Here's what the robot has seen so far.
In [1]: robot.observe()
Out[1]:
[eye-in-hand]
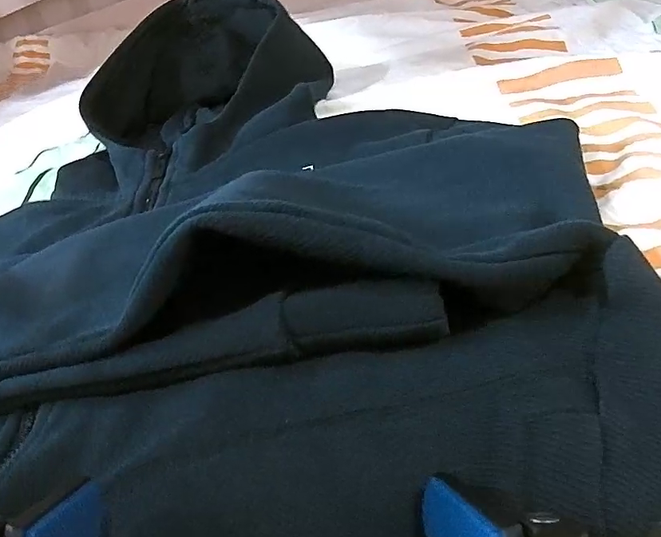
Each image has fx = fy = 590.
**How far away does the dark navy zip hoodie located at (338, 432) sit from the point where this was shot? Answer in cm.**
16.1 centimetres.

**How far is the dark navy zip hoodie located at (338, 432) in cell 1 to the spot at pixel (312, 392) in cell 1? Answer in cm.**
1.9 centimetres.

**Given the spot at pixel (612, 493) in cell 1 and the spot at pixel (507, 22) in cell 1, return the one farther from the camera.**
The spot at pixel (507, 22) in cell 1.

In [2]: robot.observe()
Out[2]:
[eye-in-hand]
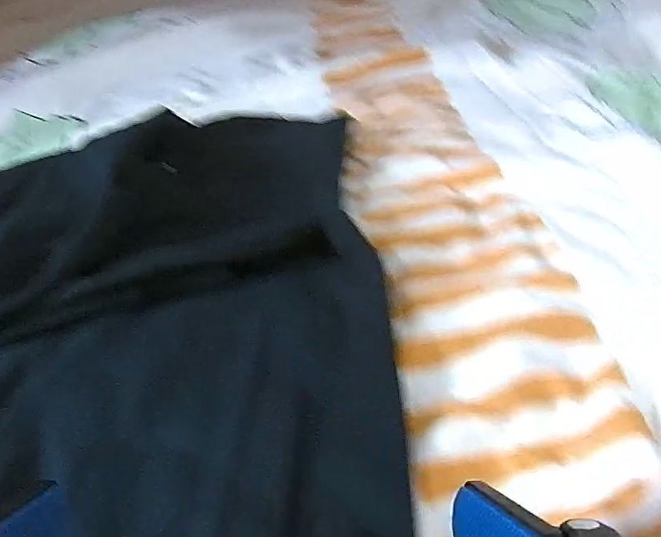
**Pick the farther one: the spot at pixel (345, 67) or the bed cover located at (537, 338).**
The spot at pixel (345, 67).

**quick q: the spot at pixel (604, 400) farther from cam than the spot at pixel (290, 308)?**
No.

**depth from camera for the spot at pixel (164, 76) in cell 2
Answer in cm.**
67.5 centimetres.

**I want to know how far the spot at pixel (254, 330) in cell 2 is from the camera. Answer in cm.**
27.8 centimetres.

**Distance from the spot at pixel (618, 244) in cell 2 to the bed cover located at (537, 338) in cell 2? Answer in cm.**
8.7 centimetres.

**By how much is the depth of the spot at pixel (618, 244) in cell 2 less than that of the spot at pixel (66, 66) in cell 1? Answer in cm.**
76.8 centimetres.

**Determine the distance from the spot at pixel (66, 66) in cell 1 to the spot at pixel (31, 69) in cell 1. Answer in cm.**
12.0 centimetres.

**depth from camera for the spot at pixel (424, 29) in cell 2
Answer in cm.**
61.5 centimetres.

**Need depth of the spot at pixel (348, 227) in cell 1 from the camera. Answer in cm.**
18.5 centimetres.

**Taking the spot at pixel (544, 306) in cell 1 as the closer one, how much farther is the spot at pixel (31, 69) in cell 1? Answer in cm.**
91.8 centimetres.

